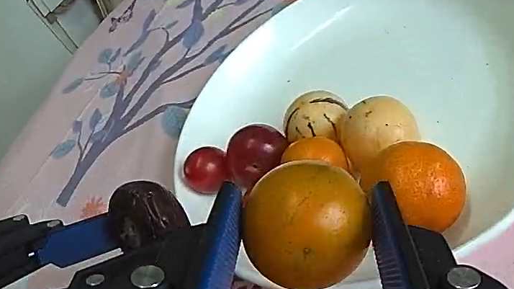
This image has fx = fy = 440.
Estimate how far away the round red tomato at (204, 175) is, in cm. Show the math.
Real size ≈ 2.8 cm
Endpoints: (204, 147), (204, 193)
Apparent size = 193 - 147 = 46 px
Depth = focal length × real size / apparent size = 440 × 2.8 / 46 = 26.8 cm
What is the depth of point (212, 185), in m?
0.253
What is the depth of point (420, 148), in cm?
17.9
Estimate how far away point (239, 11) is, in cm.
48.0
